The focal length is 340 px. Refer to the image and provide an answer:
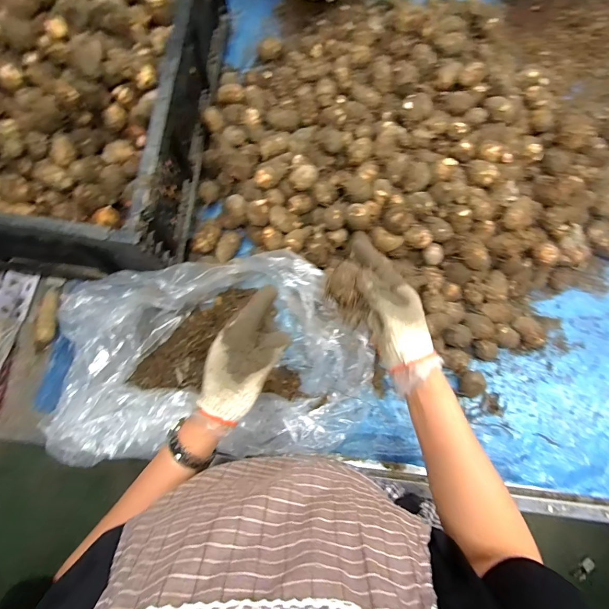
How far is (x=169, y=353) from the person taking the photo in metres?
0.557

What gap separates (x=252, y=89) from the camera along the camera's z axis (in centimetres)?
63.1

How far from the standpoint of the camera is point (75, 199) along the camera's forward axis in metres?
0.515

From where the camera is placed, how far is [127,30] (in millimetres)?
580

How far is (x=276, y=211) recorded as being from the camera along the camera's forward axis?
0.587 m

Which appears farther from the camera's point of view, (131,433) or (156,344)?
(156,344)

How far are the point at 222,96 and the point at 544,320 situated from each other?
0.697m

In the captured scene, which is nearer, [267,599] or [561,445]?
[267,599]

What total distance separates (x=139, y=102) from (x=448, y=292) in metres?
0.597

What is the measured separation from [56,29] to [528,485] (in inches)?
39.12

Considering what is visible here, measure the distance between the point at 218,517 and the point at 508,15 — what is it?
1.035 metres

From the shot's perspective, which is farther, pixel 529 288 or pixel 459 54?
pixel 459 54

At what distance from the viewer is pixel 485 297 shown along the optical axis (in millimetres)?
572

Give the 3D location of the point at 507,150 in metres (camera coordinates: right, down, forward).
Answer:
(0.351, -0.267, 0.590)

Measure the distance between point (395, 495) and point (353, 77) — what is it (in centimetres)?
67.7

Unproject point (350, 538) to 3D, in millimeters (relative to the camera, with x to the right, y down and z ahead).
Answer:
(35, 177, 259)

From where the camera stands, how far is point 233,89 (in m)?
0.627

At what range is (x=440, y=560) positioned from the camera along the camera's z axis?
0.871ft

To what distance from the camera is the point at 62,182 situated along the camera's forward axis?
0.515 metres

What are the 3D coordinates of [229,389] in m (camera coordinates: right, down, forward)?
(-0.080, 0.090, 0.365)

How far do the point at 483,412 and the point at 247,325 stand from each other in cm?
41.6

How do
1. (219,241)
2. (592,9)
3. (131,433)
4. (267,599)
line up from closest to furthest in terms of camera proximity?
(267,599) → (131,433) → (219,241) → (592,9)

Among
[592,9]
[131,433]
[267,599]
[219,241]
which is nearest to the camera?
[267,599]
